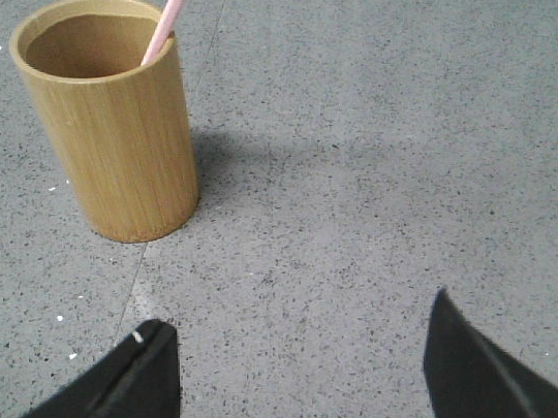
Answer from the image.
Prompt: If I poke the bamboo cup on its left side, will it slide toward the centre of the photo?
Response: Yes.

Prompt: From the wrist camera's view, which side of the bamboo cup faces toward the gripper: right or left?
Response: Right.

